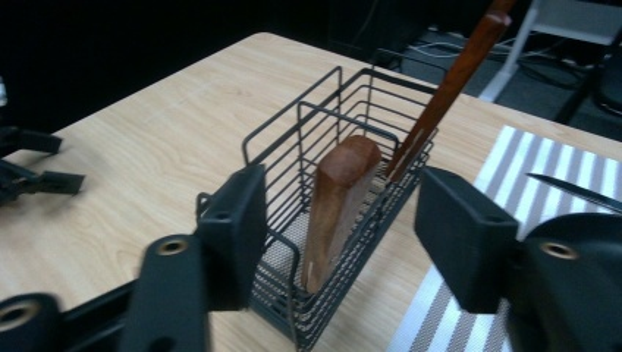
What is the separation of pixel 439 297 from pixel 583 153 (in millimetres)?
292

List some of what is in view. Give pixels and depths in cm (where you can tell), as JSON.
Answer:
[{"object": "longer handle", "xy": [456, 77], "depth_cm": 14.1}, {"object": "striped placemat", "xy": [515, 167], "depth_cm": 37.8}, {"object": "black wire basket", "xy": [323, 147]}]

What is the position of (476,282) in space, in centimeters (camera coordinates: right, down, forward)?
(3.8, 2.5, 7.3)

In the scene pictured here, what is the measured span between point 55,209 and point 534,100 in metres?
1.89

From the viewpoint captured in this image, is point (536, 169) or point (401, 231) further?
point (536, 169)

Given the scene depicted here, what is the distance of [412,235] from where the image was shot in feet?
1.04

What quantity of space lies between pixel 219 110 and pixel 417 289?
360mm

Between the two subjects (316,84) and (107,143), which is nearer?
(316,84)

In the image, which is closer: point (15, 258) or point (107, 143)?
point (15, 258)

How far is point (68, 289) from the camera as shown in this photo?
0.28 meters

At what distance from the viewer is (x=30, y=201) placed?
1.173ft

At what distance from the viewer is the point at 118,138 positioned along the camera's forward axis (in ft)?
1.42

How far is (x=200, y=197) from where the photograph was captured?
0.540ft

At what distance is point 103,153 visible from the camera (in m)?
0.41

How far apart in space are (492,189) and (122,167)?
0.44 meters

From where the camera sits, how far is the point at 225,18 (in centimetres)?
125.7

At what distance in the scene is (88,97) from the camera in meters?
0.94

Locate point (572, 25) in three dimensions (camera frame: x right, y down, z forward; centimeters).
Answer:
(119.8, -68.5, 144.7)
